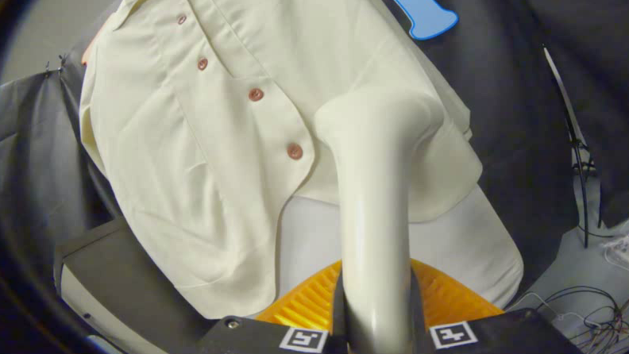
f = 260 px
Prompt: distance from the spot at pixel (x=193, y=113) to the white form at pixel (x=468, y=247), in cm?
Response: 32.0 centimetres

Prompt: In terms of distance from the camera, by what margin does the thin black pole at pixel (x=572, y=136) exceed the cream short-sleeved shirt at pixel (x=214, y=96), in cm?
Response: 29.3 centimetres

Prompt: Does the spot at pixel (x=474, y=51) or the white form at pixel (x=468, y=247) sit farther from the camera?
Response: the spot at pixel (x=474, y=51)

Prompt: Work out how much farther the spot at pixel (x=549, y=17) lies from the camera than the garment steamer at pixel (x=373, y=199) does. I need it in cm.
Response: 21.3 centimetres

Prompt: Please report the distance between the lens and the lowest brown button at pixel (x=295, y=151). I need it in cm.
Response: 23.5 centimetres

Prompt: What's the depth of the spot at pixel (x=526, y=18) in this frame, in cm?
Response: 39.9 centimetres

